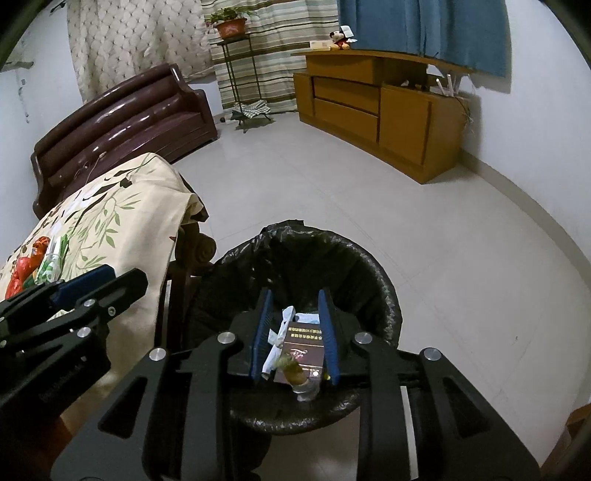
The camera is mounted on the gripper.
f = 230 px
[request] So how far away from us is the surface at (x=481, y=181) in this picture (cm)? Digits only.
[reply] 108.6
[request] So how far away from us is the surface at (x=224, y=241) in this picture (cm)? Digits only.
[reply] 101.0
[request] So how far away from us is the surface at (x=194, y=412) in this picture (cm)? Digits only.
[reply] 4.1
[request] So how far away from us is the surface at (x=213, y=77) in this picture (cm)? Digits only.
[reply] 197.0
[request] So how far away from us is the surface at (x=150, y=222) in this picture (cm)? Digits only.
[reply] 20.5
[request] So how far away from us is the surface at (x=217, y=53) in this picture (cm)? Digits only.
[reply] 170.9
